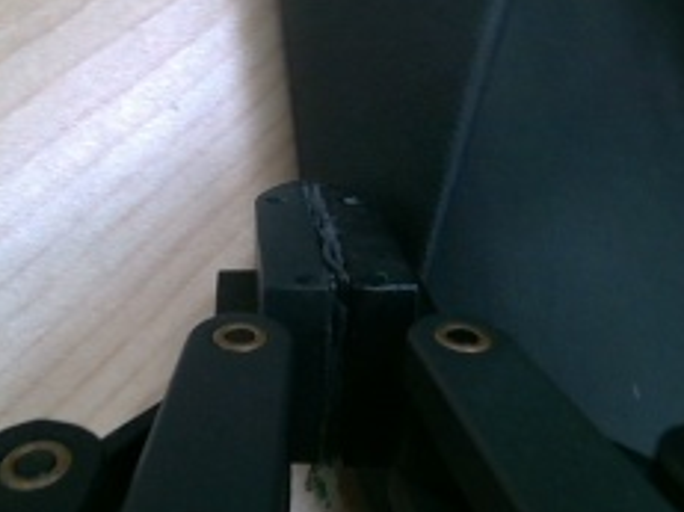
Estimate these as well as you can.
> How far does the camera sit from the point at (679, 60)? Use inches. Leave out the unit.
7.1
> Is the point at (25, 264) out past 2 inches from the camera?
yes
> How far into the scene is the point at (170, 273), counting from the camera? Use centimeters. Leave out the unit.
11.7
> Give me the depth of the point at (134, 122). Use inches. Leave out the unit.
4.7
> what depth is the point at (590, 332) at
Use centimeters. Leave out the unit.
14.3
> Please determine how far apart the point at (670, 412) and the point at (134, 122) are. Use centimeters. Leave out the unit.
12.6
